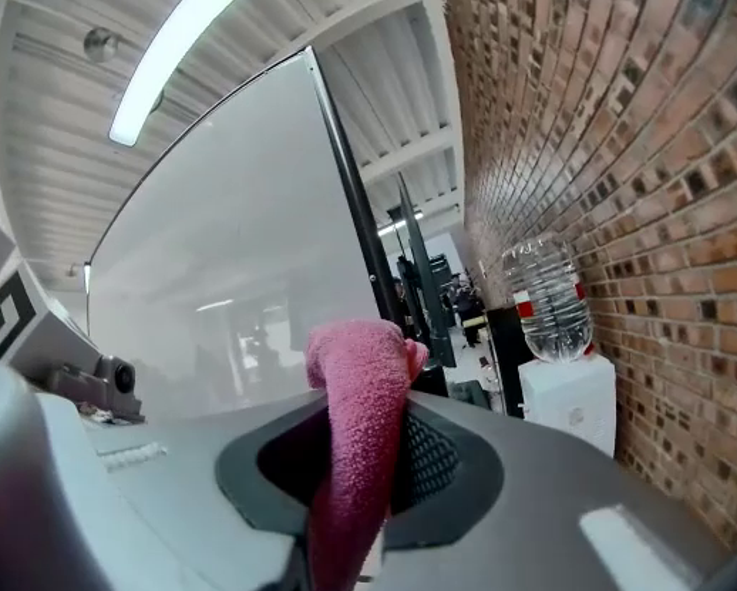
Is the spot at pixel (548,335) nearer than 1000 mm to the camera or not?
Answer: yes
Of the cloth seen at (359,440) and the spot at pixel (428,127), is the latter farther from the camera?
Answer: yes
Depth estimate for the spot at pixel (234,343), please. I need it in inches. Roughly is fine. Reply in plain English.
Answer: The range from the camera to the spot at pixel (234,343) is 10 in.
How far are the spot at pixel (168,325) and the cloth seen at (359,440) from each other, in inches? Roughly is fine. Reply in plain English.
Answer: In the real scene, the spot at pixel (168,325) and the cloth seen at (359,440) are separated by 16 in, point to point.
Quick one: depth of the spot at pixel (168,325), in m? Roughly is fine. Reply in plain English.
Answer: From the viewpoint of this photo, the spot at pixel (168,325) is 0.30 m away.
